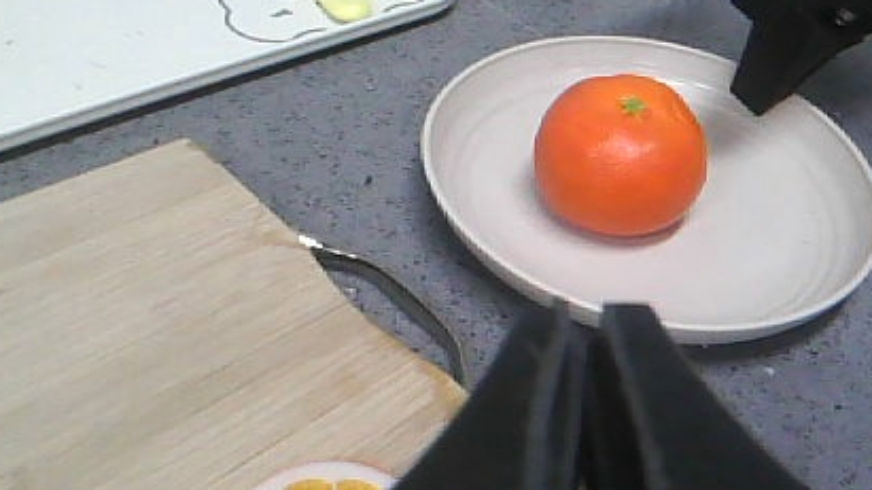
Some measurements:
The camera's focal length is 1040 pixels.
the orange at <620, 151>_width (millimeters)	73
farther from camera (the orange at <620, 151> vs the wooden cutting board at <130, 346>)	orange
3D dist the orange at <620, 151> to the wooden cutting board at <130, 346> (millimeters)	188
